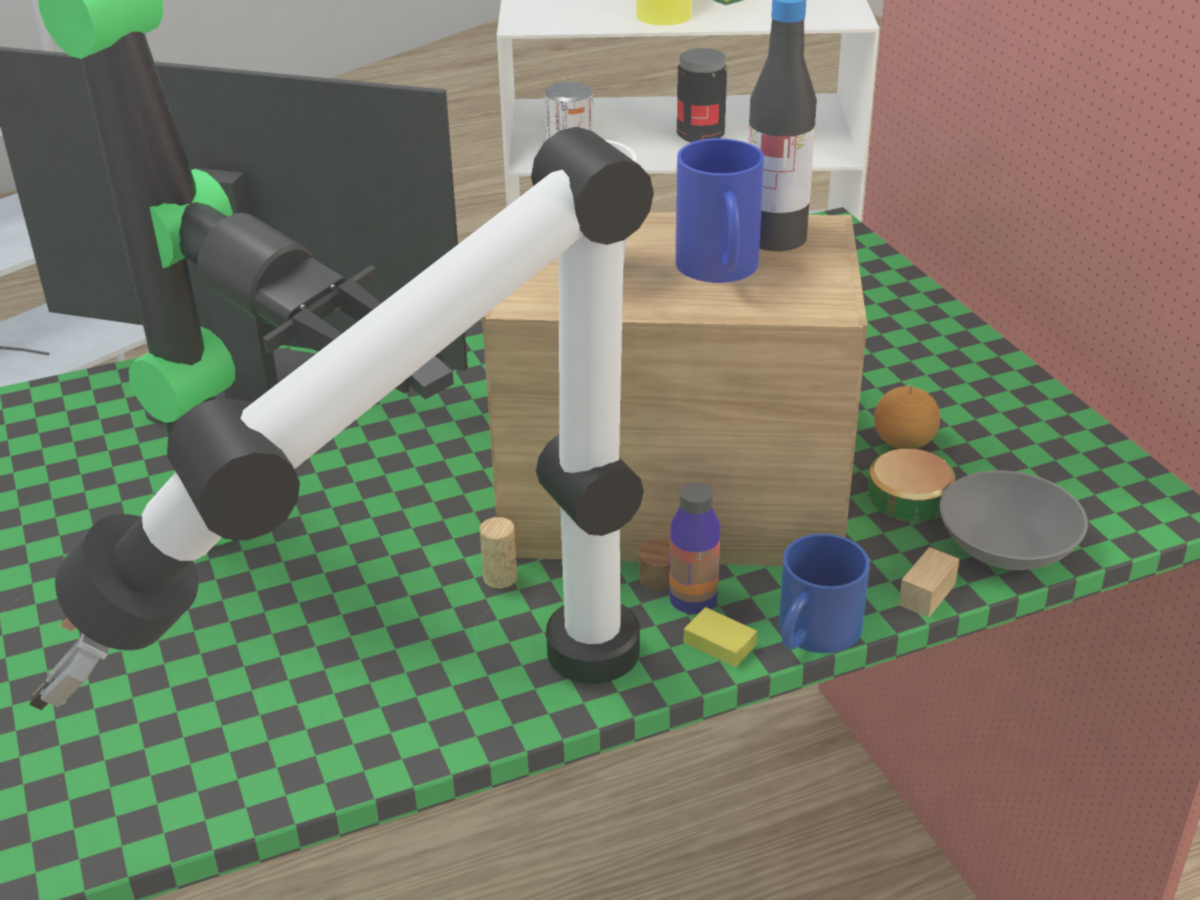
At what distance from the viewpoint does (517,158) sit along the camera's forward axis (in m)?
2.39

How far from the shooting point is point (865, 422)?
1657mm

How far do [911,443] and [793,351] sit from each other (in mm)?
320

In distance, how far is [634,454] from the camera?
139.5cm

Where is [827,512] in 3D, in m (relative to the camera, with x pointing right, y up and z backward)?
(0.214, -0.059, -1.419)

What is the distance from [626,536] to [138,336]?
1983 mm

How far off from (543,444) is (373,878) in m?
1.19

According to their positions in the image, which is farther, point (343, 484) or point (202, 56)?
point (202, 56)

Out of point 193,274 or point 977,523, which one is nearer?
point 977,523

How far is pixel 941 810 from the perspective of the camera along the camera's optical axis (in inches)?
91.75

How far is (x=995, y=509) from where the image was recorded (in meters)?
1.51

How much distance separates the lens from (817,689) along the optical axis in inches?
104.56

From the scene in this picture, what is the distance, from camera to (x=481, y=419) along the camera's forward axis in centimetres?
167.4

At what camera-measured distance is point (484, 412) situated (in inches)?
66.34

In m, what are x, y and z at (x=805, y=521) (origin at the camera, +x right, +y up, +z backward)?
(0.194, -0.068, -1.427)

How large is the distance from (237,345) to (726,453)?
0.59 m

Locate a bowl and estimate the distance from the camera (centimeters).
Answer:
(1013, 519), 150.6 centimeters

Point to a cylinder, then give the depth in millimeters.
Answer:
(655,565), 1417 millimeters
